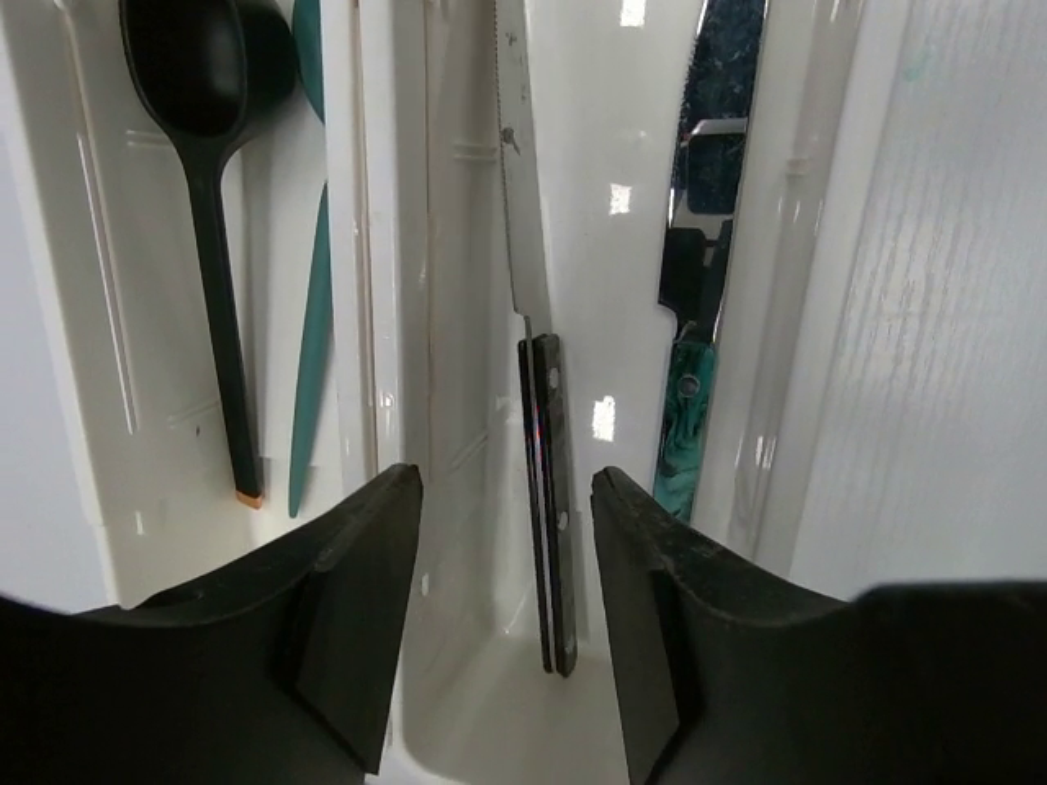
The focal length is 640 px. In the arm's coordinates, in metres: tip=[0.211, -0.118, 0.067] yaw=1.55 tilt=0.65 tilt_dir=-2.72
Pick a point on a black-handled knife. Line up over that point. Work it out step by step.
Black-handled knife: at (543, 509)
Where the gripper would land: (552, 416)
Gap right in the picture ~ -0.002 m
Gap up in the picture ~ -0.030 m
Picture right, in the arm's axes = (cos(yaw), sin(yaw)) = (cos(1.55), sin(1.55)) = (0.021, 1.000)
Picture up, in the arm's axes = (-sin(yaw), cos(yaw)) = (-1.000, 0.021)
Move = gap right * picture right + gap up * picture up = -0.002 * (0.021, 1.000) + (-0.030) * (-1.000, 0.021) = (0.030, -0.003) m
Target = tip + move = (0.211, -0.118) + (0.030, -0.003) = (0.241, -0.121) m
Distance to move = sqrt(0.030**2 + (-0.003)**2) = 0.030 m
Lined up before moving (within 0.02 m)? 0.030 >= 0.02, so no
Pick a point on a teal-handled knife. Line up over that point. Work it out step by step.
Teal-handled knife: at (686, 417)
Where the gripper would land: (552, 416)
Gap right in the picture ~ 0.038 m
Gap up in the picture ~ 0.001 m
Picture right, in the arm's axes = (cos(yaw), sin(yaw)) = (cos(1.55), sin(1.55)) = (0.021, 1.000)
Picture up, in the arm's axes = (-sin(yaw), cos(yaw)) = (-1.000, 0.021)
Move = gap right * picture right + gap up * picture up = 0.038 * (0.021, 1.000) + 0.001 * (-1.000, 0.021) = (0.000, 0.038) m
Target = tip + move = (0.211, -0.118) + (0.000, 0.038) = (0.211, -0.080) m
Distance to move = sqrt(0.000**2 + 0.038**2) = 0.038 m
Lined up before moving (within 0.02 m)? 0.038 >= 0.02, so no
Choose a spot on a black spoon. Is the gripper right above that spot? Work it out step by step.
Black spoon: at (205, 179)
Where the gripper would land: (552, 416)
Gap right in the picture ~ -0.098 m
Gap up in the picture ~ 0.067 m
Picture right, in the arm's axes = (cos(yaw), sin(yaw)) = (cos(1.55), sin(1.55)) = (0.021, 1.000)
Picture up, in the arm's axes = (-sin(yaw), cos(yaw)) = (-1.000, 0.021)
Move = gap right * picture right + gap up * picture up = -0.098 * (0.021, 1.000) + 0.067 * (-1.000, 0.021) = (-0.069, -0.097) m
Target = tip + move = (0.211, -0.118) + (-0.069, -0.097) = (0.142, -0.215) m
Distance to move = sqrt((-0.069)**2 + (-0.097)**2) = 0.119 m
Lined up (within 0.02 m)? 0.119 >= 0.02, so no
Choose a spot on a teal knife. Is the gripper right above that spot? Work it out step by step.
Teal knife: at (311, 311)
Where the gripper would land: (552, 416)
Gap right in the picture ~ -0.081 m
Gap up in the picture ~ 0.026 m
Picture right, in the arm's axes = (cos(yaw), sin(yaw)) = (cos(1.55), sin(1.55)) = (0.021, 1.000)
Picture up, in the arm's axes = (-sin(yaw), cos(yaw)) = (-1.000, 0.021)
Move = gap right * picture right + gap up * picture up = -0.081 * (0.021, 1.000) + 0.026 * (-1.000, 0.021) = (-0.028, -0.080) m
Target = tip + move = (0.211, -0.118) + (-0.028, -0.080) = (0.183, -0.198) m
Distance to move = sqrt((-0.028)**2 + (-0.080)**2) = 0.085 m
Lined up (within 0.02 m)? 0.085 >= 0.02, so no
